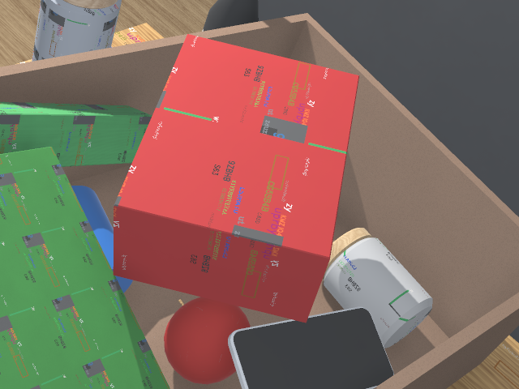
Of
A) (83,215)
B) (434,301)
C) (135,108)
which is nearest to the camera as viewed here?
(83,215)

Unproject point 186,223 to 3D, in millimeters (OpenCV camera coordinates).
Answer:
(-52, 20, 538)

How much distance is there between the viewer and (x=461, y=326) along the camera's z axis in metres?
0.807

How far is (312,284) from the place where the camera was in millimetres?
563

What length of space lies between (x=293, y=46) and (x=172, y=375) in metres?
0.404

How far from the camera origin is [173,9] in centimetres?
269.3

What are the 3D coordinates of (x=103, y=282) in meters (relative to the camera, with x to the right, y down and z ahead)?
(-0.123, 0.069, 0.595)

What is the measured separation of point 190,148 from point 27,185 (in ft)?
0.432

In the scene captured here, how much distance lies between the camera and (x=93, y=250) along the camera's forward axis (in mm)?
604

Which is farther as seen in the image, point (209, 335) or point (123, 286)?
point (123, 286)

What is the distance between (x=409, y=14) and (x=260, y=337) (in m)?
0.604

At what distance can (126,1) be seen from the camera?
263.0 centimetres

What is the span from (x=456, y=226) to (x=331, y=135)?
227 mm

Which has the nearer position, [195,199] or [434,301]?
[195,199]

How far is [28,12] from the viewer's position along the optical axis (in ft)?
7.912

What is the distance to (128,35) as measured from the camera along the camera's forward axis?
101.3 centimetres

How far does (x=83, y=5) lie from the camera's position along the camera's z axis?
31.08 inches
